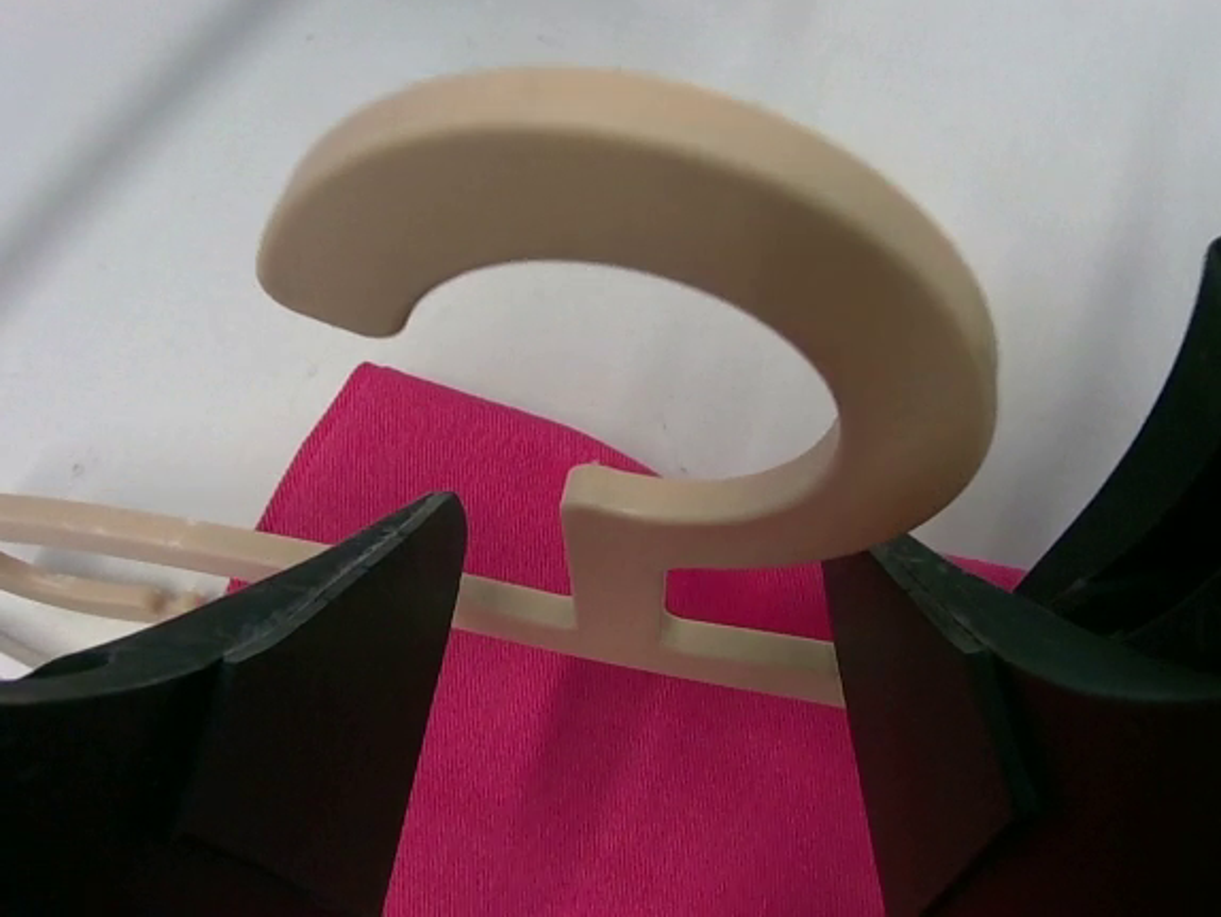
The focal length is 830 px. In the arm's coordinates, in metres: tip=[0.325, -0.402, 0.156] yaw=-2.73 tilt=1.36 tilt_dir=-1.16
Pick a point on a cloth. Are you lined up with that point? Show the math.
Cloth: at (583, 788)
Where the gripper would land if lowered vertically: (642, 514)
Error right in the picture ~ -0.017 m
Error up in the picture ~ -0.038 m
Picture right, in the arm's axes = (cos(yaw), sin(yaw)) = (cos(-2.73), sin(-2.73)) = (-0.916, -0.400)
Picture up, in the arm's axes = (-sin(yaw), cos(yaw)) = (0.400, -0.916)
Move = error right * picture right + error up * picture up = -0.017 * (-0.916, -0.400) + (-0.038) * (0.400, -0.916) = (0.000, 0.042) m
New position = tip + move = (0.325, -0.402) + (0.000, 0.042) = (0.325, -0.360) m
Distance to move = sqrt(0.000**2 + 0.042**2) = 0.042 m
Lined up (within 0.02 m)? 0.042 >= 0.02, so no
